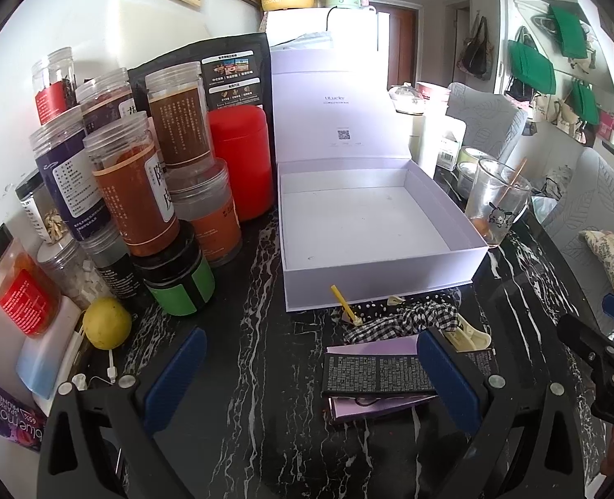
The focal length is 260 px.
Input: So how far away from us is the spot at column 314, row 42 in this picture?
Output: 0.480 metres.
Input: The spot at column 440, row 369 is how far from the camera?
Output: 0.082 metres.
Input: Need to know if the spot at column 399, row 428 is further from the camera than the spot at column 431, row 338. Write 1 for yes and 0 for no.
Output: 1
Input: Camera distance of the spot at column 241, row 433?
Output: 0.159 metres.
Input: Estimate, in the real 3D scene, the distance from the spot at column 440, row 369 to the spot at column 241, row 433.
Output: 0.164 metres.
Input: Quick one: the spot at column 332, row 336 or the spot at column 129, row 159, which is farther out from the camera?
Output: The spot at column 332, row 336.
